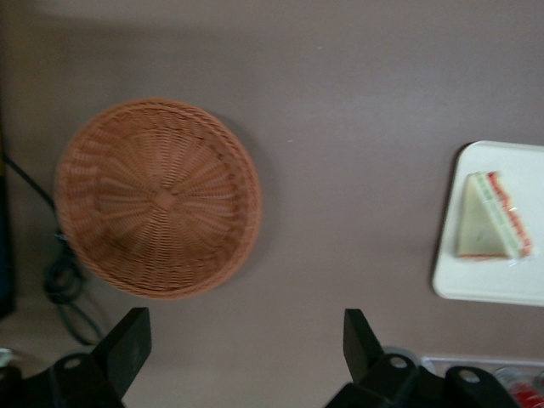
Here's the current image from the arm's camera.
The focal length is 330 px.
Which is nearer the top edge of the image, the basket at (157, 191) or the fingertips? the basket at (157, 191)
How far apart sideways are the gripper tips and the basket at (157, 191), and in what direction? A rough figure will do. 17 cm to the left
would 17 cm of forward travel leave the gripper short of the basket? yes
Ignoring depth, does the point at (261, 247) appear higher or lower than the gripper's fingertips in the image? higher
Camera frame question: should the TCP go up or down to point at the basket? up
